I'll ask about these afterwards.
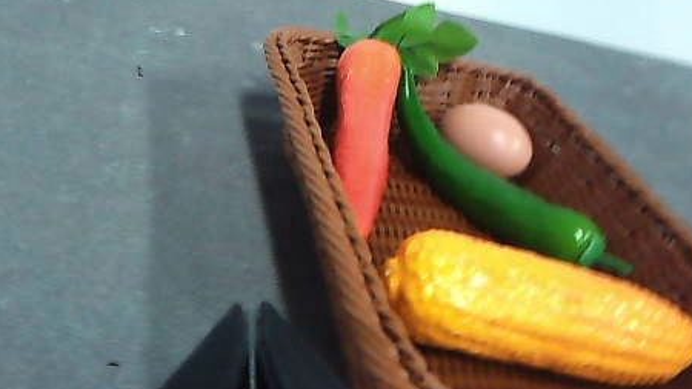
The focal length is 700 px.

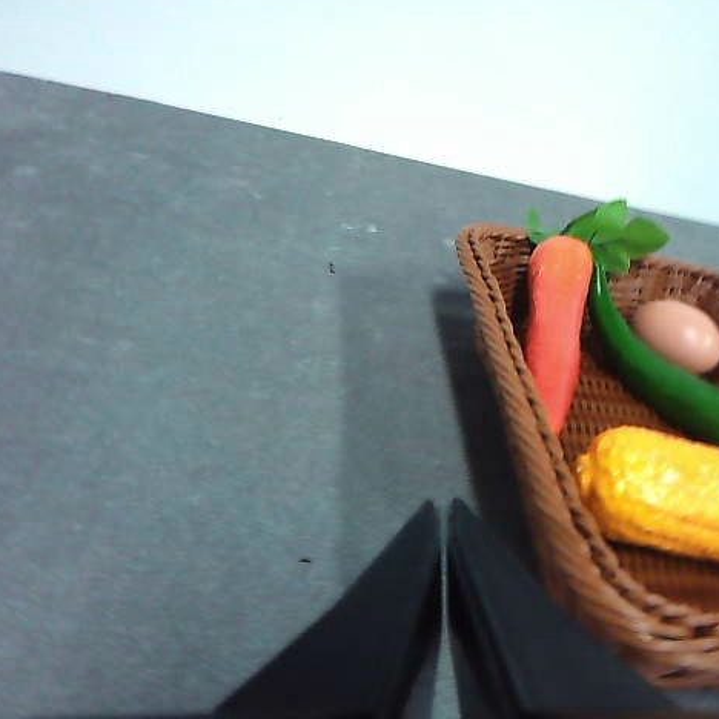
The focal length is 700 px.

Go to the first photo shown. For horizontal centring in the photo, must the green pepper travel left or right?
Left.
